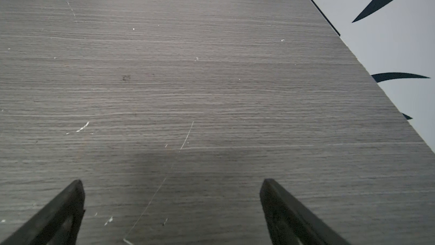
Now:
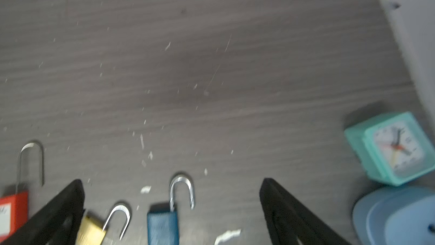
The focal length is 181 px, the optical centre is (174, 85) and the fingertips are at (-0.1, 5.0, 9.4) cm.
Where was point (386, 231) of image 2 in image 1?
out of view
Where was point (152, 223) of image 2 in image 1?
out of view
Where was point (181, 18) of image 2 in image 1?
[119, 87]
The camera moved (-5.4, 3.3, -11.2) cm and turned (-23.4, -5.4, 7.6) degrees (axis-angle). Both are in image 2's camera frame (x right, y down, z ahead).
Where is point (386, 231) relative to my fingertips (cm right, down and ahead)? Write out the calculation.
Same point in image 1: out of view, so can't triangulate
Estimated depth ≈ 18.5 cm
Right of the camera ≈ 21.7 cm
Down from the camera ≈ 13.9 cm
From the fingertips = (right, down, depth) − fingertips = (21.7, 13.9, 18.5) − (-0.1, 5.0, 9.4) = (21.8, 8.9, 9.1) cm
Would the fingertips close on that exact spot? no
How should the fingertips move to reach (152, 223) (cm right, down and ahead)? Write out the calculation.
Same point in image 1: out of view, so can't triangulate
Estimated depth ≈ 21.7 cm
Right of the camera ≈ -2.6 cm
Down from the camera ≈ 15.5 cm
From the fingertips = (right, down, depth) − fingertips = (-2.6, 15.5, 21.7) − (-0.1, 5.0, 9.4) = (-2.5, 10.5, 12.3) cm
Would the fingertips close on that exact spot? no
